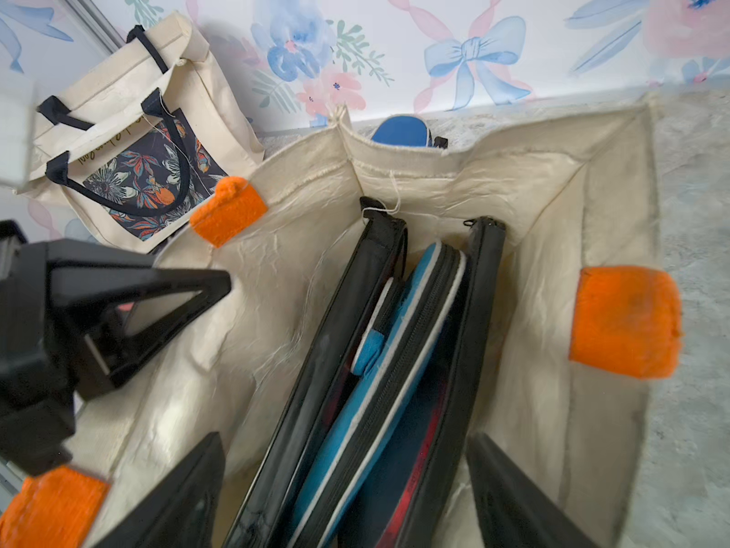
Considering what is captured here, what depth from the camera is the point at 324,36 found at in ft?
1.616

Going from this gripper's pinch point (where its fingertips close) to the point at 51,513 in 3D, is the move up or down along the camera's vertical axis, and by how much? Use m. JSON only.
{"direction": "down", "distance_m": 0.046}

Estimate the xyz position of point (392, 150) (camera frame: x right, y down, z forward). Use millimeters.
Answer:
(15, -63, 170)

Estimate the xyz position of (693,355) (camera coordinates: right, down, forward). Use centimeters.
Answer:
(32.3, 7.5, 31.5)

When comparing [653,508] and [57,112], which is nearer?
[653,508]

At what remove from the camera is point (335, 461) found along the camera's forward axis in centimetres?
16.9

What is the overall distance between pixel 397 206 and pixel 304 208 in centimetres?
6.2

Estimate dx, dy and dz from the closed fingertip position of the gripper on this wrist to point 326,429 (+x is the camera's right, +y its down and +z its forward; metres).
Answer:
(-0.020, 0.035, 0.086)

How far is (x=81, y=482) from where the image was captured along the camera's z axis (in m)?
0.134

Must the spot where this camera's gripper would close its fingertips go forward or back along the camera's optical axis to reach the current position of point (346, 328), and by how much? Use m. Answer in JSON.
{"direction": "forward", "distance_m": 0.094}

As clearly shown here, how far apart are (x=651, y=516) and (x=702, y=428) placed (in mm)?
90

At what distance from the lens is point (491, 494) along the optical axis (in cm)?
8.2

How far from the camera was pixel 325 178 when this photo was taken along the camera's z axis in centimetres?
18.3

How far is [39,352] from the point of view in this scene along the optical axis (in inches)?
4.27

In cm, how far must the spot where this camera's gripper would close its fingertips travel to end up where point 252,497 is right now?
11.1

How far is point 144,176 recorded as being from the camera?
0.526 m

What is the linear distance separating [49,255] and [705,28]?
643mm

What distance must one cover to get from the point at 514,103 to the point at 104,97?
0.682 meters

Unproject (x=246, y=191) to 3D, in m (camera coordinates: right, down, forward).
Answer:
(-0.063, -0.041, 0.160)

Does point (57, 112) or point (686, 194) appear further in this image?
point (57, 112)

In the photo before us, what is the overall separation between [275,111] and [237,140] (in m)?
0.151

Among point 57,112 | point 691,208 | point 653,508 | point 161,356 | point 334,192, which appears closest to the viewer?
point 161,356

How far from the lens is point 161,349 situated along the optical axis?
0.534 feet

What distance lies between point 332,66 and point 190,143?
272 millimetres

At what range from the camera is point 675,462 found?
0.942ft

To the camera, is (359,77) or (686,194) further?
(359,77)

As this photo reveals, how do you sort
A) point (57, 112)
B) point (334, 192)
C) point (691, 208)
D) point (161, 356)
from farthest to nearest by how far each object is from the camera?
point (57, 112) → point (691, 208) → point (334, 192) → point (161, 356)
